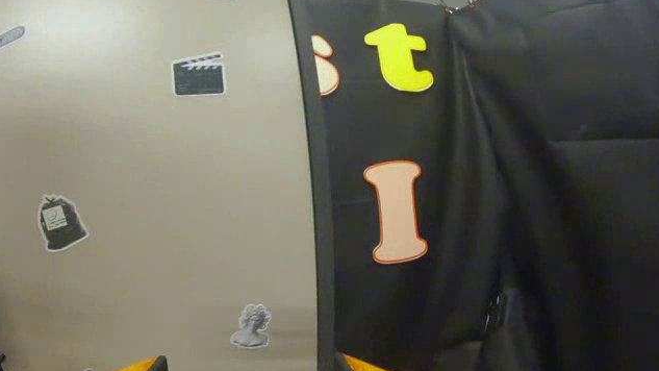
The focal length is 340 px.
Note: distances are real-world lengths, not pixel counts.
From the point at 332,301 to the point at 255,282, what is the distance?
0.078 metres

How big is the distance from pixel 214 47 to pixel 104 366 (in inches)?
13.12

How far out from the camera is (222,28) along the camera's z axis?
0.826 ft

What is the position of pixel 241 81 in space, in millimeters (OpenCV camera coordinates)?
(-69, -100, 257)

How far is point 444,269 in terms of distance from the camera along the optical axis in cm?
88.7

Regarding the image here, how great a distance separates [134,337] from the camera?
21.3cm

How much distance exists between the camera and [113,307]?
20.7 centimetres

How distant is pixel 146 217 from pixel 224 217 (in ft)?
0.204

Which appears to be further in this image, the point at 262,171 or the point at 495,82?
the point at 495,82

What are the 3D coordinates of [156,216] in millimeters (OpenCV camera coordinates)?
(-131, 25, 227)

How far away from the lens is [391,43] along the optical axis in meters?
0.932

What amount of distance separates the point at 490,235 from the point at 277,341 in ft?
2.483

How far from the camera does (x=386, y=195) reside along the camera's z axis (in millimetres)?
877

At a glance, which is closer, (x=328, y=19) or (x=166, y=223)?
(x=166, y=223)

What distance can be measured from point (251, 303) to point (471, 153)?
2.735 ft

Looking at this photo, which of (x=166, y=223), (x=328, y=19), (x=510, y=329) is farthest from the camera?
(x=328, y=19)

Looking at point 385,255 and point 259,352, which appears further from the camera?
point 385,255

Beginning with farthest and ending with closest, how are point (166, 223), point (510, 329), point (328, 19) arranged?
point (328, 19) → point (510, 329) → point (166, 223)

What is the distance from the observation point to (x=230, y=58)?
0.834 feet

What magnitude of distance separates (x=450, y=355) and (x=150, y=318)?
906 mm

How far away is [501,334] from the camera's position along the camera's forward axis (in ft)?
2.461

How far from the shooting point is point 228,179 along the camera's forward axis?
251mm

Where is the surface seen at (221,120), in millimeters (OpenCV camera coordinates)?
(-84, -61, 250)
